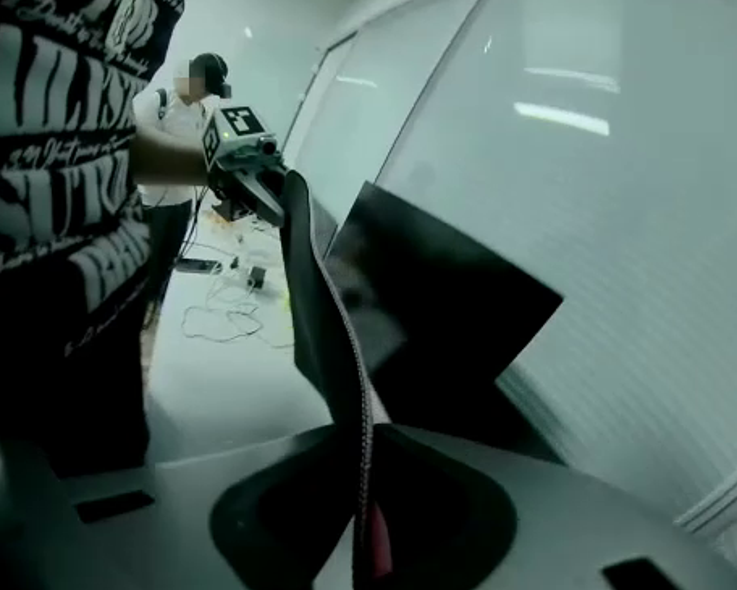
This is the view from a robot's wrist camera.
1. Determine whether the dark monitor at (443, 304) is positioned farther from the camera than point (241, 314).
No.
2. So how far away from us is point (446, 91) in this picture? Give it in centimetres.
67.6
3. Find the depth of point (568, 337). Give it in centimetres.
37.6
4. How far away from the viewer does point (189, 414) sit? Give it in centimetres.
36.5
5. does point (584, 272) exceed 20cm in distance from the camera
Yes.
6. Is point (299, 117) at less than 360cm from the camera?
Yes.
